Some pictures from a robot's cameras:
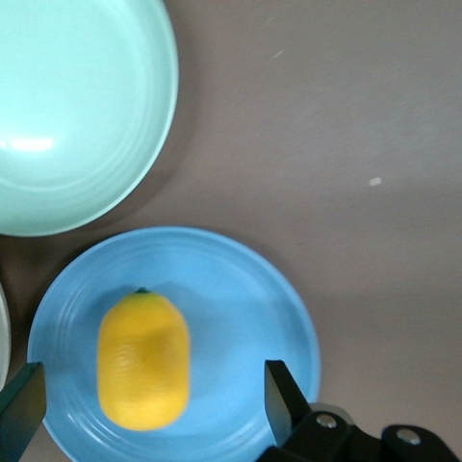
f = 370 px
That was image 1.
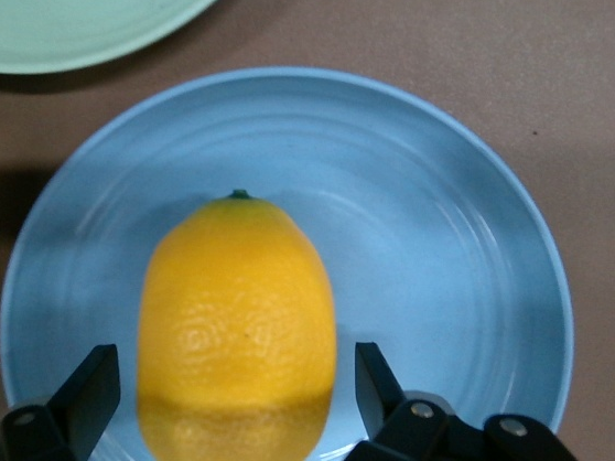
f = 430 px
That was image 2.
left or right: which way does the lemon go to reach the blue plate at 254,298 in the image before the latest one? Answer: right
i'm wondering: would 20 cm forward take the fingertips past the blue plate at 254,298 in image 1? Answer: Yes
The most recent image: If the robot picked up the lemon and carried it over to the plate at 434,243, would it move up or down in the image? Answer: up
